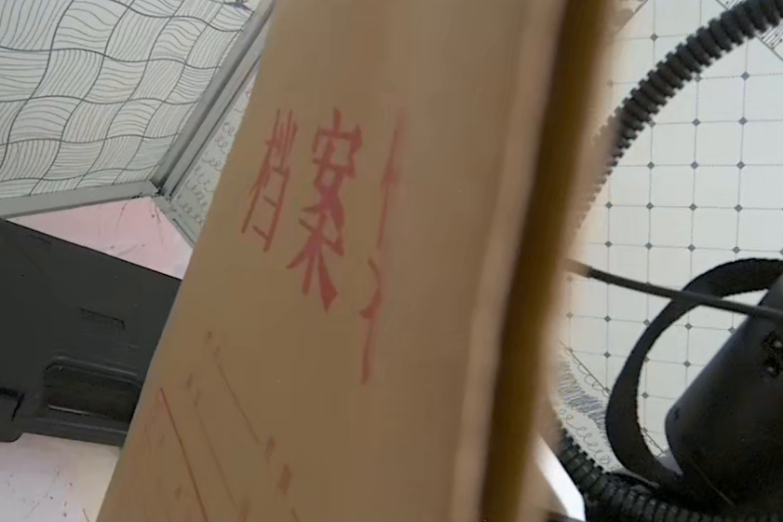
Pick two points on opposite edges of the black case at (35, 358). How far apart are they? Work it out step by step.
True size ≈ 18.5 cm
Edges: (8, 440), (75, 244)
Size in pixels = √((75 - 8)² + (440 - 244)²) = 207 px
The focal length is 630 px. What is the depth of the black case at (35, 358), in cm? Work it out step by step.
Depth = focal length · true size / size in pixels = 630 · 18.5 / 207 = 56.3 cm
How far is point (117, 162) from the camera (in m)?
0.83
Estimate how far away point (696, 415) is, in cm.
19.9
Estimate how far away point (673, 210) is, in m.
0.67
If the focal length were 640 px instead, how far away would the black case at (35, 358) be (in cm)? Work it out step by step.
Depth = focal length · true size / size in pixels = 640 · 18.5 / 207 = 57.2 cm
